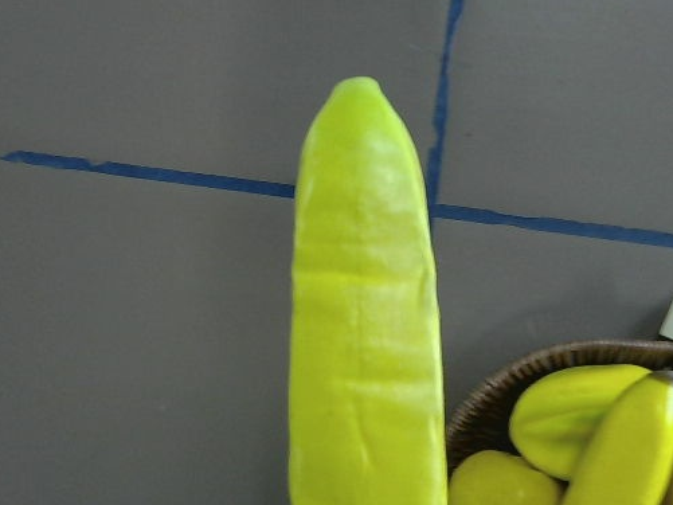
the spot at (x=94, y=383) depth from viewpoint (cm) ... 48.7
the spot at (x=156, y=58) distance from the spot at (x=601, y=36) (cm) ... 33.1
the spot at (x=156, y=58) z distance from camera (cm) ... 48.5
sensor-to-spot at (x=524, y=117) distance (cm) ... 44.7
